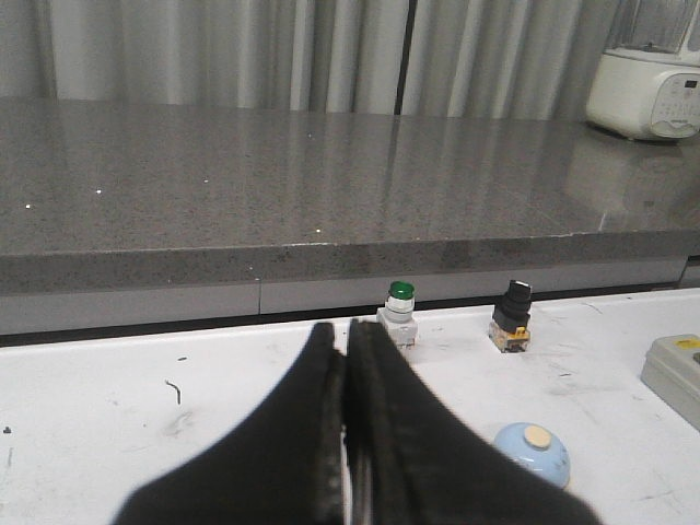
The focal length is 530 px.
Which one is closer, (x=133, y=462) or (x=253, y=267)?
(x=133, y=462)

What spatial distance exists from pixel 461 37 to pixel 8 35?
878 millimetres

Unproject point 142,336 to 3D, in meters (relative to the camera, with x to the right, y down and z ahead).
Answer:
(-0.208, 0.098, 0.537)

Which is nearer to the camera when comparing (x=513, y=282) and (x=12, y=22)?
(x=513, y=282)

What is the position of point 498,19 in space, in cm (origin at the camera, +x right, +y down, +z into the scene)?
(32.6, -48.5, 119.6)

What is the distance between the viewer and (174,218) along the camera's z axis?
57.3 cm

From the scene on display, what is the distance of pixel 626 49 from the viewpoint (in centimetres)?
118.6

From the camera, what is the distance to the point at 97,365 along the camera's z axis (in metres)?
0.491

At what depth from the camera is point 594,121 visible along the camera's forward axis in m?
1.241

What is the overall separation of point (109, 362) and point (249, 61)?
0.736 metres

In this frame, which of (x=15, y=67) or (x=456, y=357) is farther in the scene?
(x=15, y=67)

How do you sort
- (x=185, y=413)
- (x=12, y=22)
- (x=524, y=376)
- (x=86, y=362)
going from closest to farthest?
(x=185, y=413) < (x=86, y=362) < (x=524, y=376) < (x=12, y=22)

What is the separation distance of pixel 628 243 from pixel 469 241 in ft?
0.734

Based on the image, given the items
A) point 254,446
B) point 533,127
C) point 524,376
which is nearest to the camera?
point 254,446

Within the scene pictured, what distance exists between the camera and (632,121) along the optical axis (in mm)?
1141

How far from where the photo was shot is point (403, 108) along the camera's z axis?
1.215 m

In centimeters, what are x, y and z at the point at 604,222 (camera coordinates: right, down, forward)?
(32.2, -2.0, 68.6)

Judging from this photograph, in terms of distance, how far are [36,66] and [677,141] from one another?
131.4 centimetres

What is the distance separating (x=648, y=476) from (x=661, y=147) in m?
0.900

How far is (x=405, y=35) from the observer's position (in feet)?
3.763

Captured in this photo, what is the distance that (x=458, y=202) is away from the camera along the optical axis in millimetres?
702

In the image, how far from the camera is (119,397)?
0.458m

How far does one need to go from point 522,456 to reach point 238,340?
28.7 centimetres
